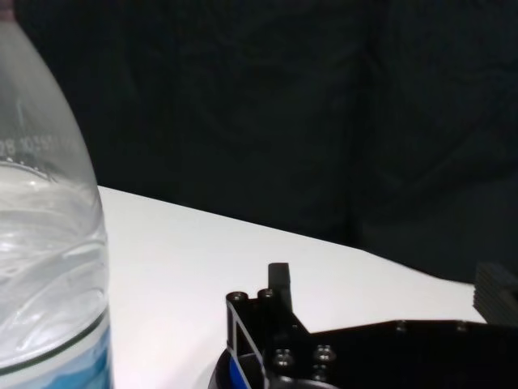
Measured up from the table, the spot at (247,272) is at 0 mm.
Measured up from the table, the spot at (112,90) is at 122 mm.
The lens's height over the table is 207 mm.
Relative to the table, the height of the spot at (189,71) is 152 mm.
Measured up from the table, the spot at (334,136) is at 107 mm.
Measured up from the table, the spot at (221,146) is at 80 mm.
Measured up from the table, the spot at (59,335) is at 131 mm.
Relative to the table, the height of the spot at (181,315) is 0 mm.
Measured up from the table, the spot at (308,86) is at 152 mm.
